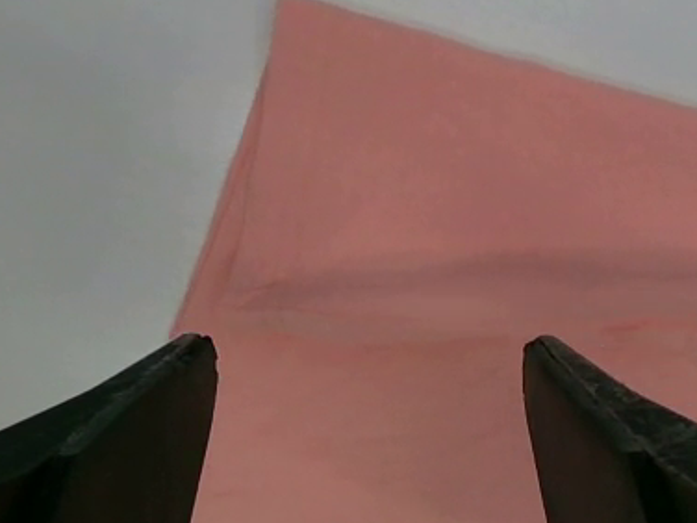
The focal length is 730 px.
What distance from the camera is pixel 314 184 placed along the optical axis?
30.3 cm

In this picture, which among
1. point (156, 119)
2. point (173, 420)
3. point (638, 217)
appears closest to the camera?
point (173, 420)

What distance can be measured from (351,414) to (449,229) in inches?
3.48

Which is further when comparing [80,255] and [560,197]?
[80,255]

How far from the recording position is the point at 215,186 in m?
0.308

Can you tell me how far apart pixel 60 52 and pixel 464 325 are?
205 millimetres

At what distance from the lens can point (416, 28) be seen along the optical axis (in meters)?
0.294

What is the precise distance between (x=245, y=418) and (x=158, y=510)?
0.199 meters

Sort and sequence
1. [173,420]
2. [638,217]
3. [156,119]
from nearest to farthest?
[173,420] < [638,217] < [156,119]

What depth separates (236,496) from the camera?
31.6cm

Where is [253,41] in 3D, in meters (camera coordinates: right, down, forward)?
(-0.039, -0.091, 0.303)

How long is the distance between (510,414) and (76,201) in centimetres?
20.4

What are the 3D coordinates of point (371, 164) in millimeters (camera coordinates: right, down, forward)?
(10, -40, 299)

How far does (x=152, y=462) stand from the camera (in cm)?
11.4

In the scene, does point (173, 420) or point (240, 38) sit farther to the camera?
point (240, 38)

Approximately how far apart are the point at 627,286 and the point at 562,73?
90mm

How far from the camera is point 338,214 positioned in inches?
11.90

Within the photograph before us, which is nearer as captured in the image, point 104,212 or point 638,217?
point 638,217

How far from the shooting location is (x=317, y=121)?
301mm

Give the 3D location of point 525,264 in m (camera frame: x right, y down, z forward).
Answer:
(0.072, 0.001, 0.292)

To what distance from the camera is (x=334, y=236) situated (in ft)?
0.994

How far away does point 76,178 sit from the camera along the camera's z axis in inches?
12.45
